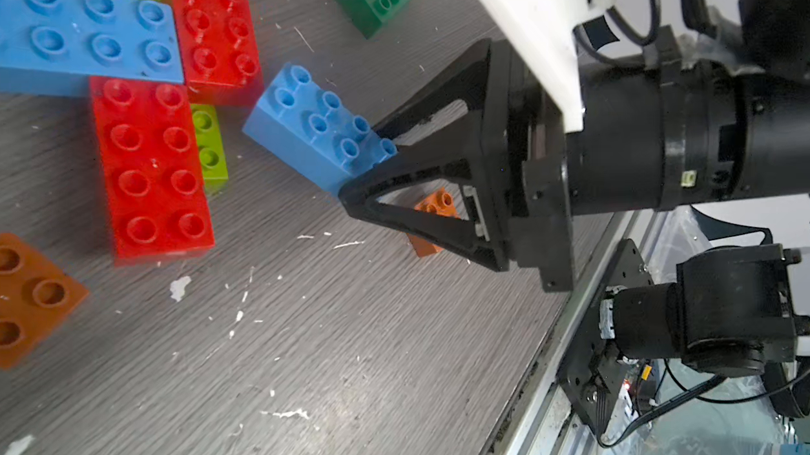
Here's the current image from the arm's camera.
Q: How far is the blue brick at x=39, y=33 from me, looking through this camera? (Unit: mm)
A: 148 mm from the camera.
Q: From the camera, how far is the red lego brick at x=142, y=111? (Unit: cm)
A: Around 16.7 cm.
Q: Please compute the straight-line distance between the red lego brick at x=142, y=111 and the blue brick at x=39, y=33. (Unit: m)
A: Approximately 0.035 m.
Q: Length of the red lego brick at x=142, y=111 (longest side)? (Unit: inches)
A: It's 2.6 in long.
